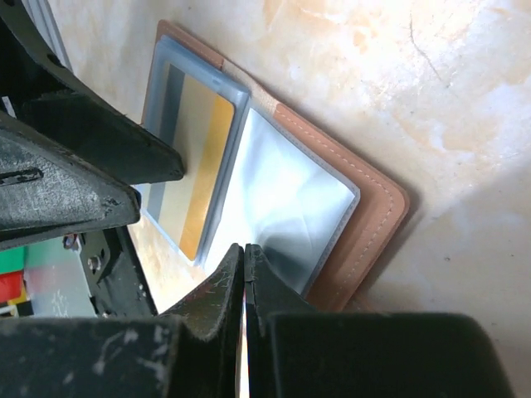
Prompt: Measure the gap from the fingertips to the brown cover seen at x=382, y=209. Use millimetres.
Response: 63 millimeters

